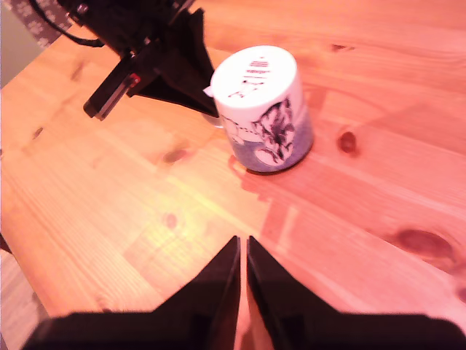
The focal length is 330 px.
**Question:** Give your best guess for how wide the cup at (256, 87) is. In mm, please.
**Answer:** ~72 mm

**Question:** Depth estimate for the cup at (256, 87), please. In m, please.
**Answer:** ~0.26 m

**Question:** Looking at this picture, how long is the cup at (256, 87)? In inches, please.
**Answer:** ~4 in

